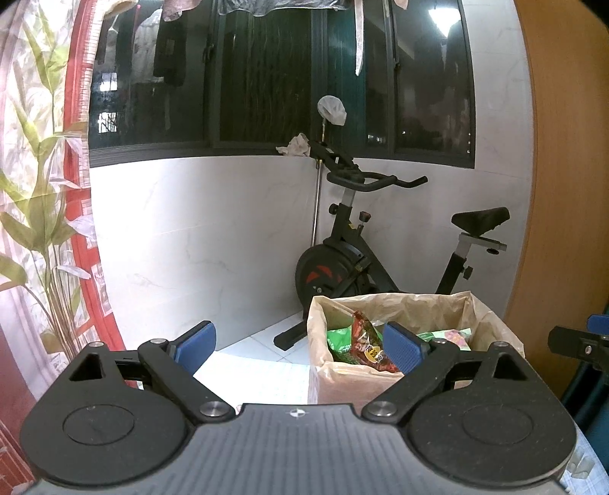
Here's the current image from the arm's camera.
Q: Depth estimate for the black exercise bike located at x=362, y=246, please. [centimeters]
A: Estimated at 129.4 cm.
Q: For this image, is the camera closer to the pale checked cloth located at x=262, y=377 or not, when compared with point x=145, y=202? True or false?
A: True.
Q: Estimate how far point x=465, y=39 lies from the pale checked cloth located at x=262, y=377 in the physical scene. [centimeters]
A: About 166.8 cm, straight-line.
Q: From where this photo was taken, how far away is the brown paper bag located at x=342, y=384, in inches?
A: 12.0 in from the camera.
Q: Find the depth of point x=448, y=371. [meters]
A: Approximately 0.076 m.
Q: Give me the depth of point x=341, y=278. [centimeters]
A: The depth is 136.9 cm.
